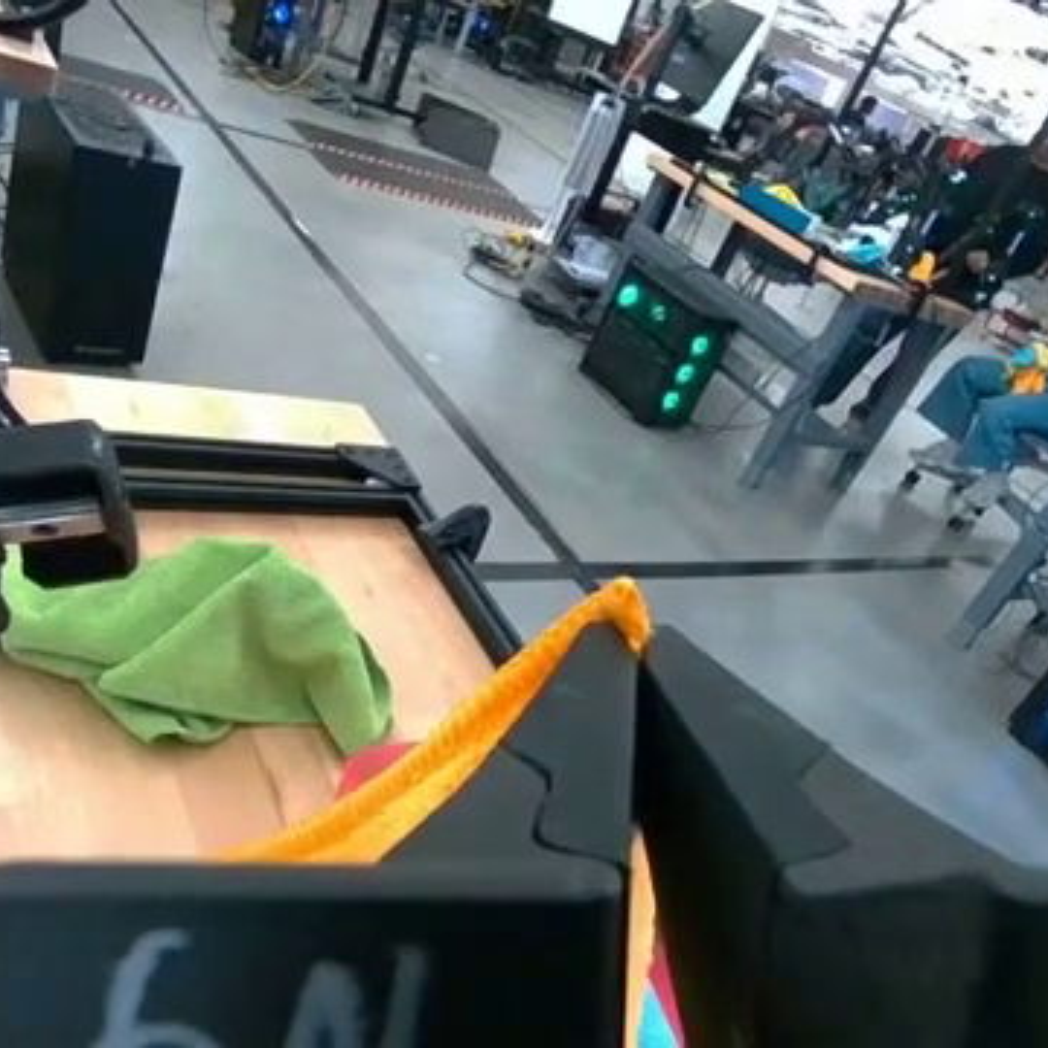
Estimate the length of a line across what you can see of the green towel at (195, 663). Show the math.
Physical size: about 11.3 cm
Opposite edges: (191, 740), (202, 543)
Apparent size = sqrt((202 - 191)^2 + (740 - 543)^2) = 197 px
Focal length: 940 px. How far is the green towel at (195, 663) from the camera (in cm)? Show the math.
Depth = focal length * physical size / apparent size = 940 * 11.3 / 197 = 53.9 cm
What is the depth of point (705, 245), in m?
3.785
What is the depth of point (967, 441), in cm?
367.2
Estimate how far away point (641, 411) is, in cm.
365.4
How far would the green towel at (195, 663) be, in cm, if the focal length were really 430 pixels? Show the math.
Depth = focal length * physical size / apparent size = 430 * 11.3 / 197 = 24.7 cm
